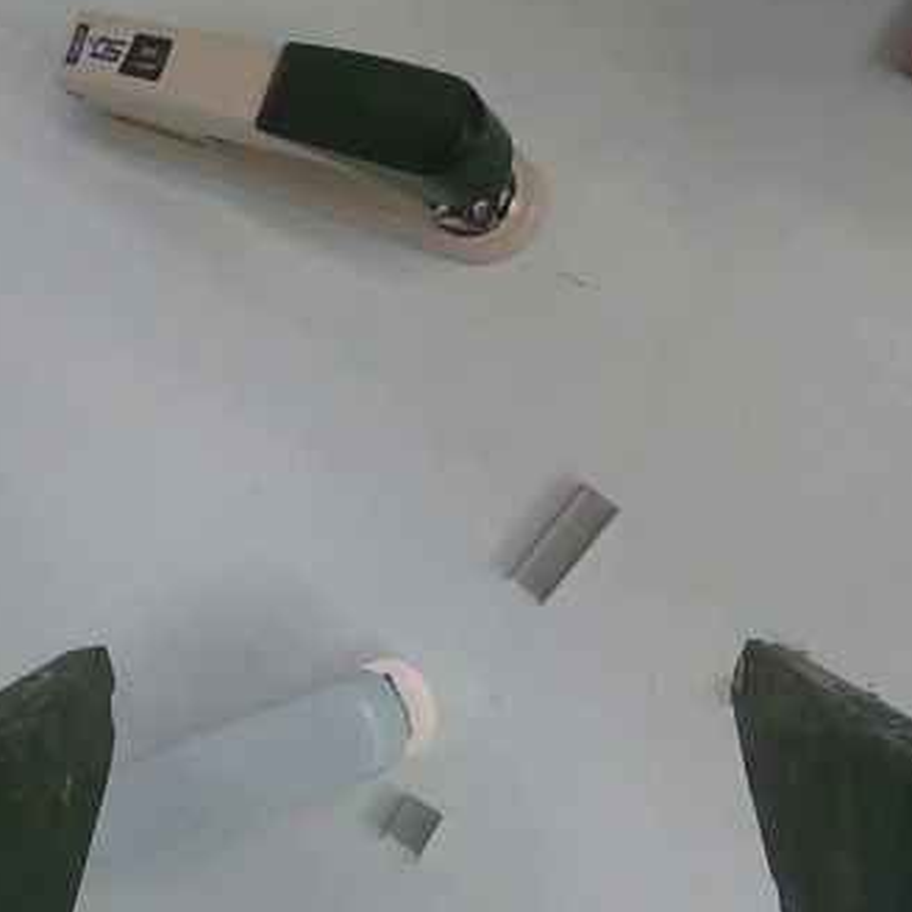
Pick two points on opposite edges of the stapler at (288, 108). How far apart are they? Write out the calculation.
True size ≈ 14.4 cm
Edge pixels: (72, 30), (540, 199)
Size in pixels = √((540 - 72)² + (199 - 30)²) = 498 px
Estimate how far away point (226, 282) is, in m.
0.340
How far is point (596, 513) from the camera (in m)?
0.315
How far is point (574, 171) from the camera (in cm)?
31.9
